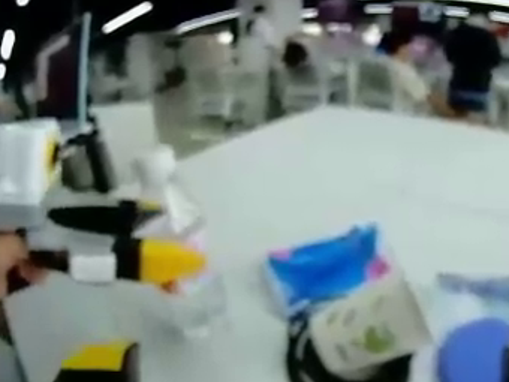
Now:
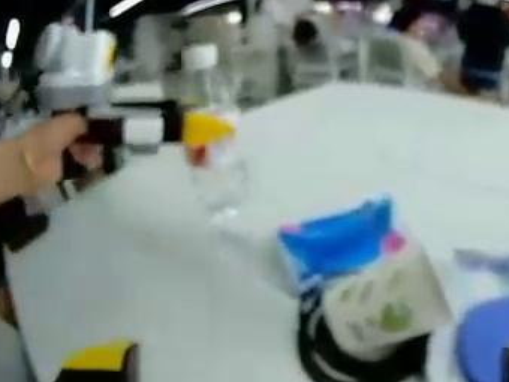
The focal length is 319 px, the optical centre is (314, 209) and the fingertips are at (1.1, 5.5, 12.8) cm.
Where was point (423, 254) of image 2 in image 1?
[404, 280]
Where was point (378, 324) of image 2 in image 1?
[362, 345]
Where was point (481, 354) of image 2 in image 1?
[462, 372]
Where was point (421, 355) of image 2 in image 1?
[404, 374]
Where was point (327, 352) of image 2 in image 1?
[314, 373]
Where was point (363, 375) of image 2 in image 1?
out of view
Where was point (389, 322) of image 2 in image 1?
[373, 344]
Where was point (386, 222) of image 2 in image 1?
[372, 249]
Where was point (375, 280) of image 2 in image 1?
[357, 306]
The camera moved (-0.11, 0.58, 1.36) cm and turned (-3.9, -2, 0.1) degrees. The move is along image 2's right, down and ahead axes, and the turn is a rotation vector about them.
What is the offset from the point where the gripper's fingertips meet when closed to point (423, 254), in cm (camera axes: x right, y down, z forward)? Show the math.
In image 1: (404, 280)
Lens distortion: small
Corrected for the turn = (404, 280) rotated by (3.9, 2, -0.1) degrees = (415, 258)
Disparity in x = 415 - 423 = -8 px, too small to triangulate
Depth by eye ≈ 19.3 cm
Right of the camera ≈ 6.9 cm
Down from the camera ≈ 2.8 cm
From the fingertips = (right, down, depth) - fingertips = (6.9, 2.8, 19.3) - (1.1, 5.5, 12.8) = (5.8, -2.7, 6.5) cm
Would closing now pinch that exact spot? no
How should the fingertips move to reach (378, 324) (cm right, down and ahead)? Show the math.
In image 1: (362, 345)
Lens distortion: too large to triangulate
Depth by eye ≈ 19.7 cm
Right of the camera ≈ 4.2 cm
Down from the camera ≈ 7.5 cm
From the fingertips = (right, down, depth) - fingertips = (4.2, 7.5, 19.7) - (1.1, 5.5, 12.8) = (3.1, 2.0, 6.9) cm
Would closing now pinch that exact spot? no
